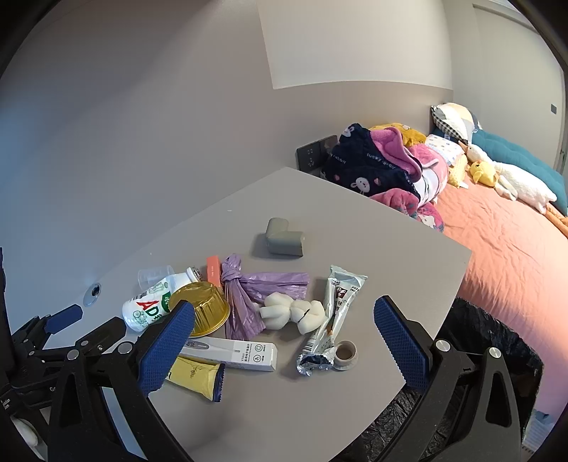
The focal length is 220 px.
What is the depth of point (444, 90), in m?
1.235
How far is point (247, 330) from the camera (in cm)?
23.6
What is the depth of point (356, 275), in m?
0.267
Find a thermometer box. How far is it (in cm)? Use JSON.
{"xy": [234, 352], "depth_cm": 20.5}
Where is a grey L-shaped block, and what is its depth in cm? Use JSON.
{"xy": [284, 237], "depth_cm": 32.0}
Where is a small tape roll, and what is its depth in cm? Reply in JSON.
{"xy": [346, 354], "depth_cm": 19.6}
